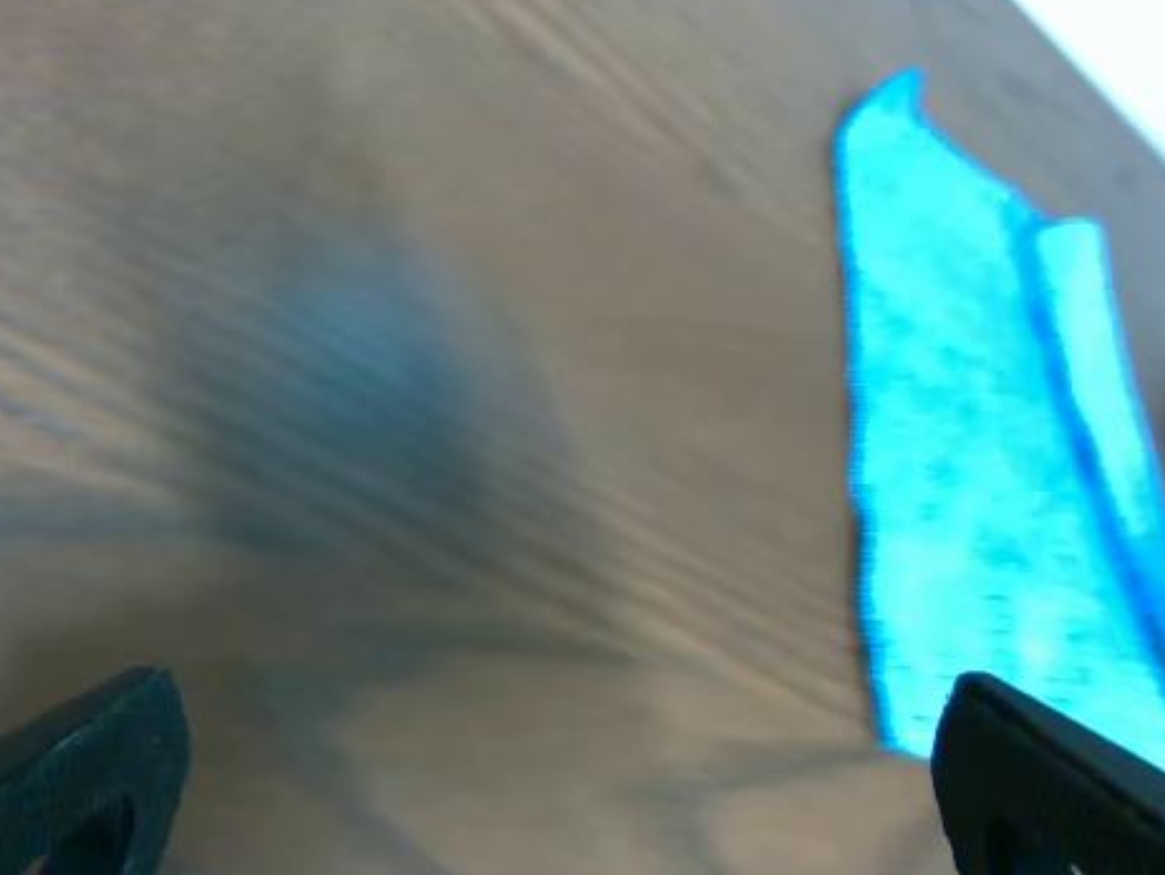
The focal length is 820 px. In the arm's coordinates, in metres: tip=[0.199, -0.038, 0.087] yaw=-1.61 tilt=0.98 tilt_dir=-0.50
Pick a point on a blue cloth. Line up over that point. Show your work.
Blue cloth: pixel (1027, 586)
Spot straight below the gripper: (284, 726)
Gap right in the picture ≈ 0.311 m
Gap up in the picture ≈ 0.062 m
Picture right, in the arm's axes = (cos(yaw), sin(yaw)) = (cos(-1.61), sin(-1.61)) = (-0.039, -0.999)
Picture up, in the arm's axes = (-sin(yaw), cos(yaw)) = (0.999, -0.039)
Move = gap right × picture right + gap up × picture up = 0.311 × (-0.039, -0.999) + 0.062 × (0.999, -0.039) = (0.050, -0.313) m
New position = tip + move = (0.199, -0.038) + (0.050, -0.313) = (0.249, -0.351) m
Distance to move = √(0.050² + (-0.313)²) = 0.317 m
Lined up to begin with (within 0.02 m)? 0.317 ≥ 0.02, so no
